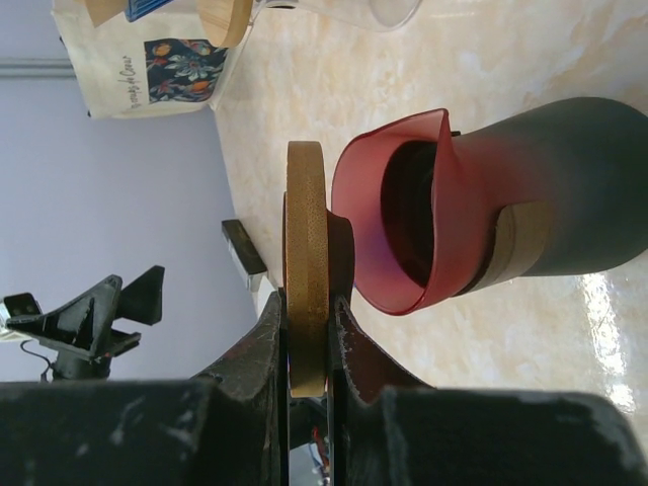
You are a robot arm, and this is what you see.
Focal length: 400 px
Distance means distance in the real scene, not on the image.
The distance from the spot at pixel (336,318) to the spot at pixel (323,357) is 2.8 cm.
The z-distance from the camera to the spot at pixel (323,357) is 8.7 cm.
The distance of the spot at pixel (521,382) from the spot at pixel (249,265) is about 56.6 cm.
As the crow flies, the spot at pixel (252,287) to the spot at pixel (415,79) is 53.6 cm.
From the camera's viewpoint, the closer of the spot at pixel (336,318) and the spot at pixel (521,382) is the spot at pixel (336,318).
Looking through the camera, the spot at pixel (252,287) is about 75.6 cm away.
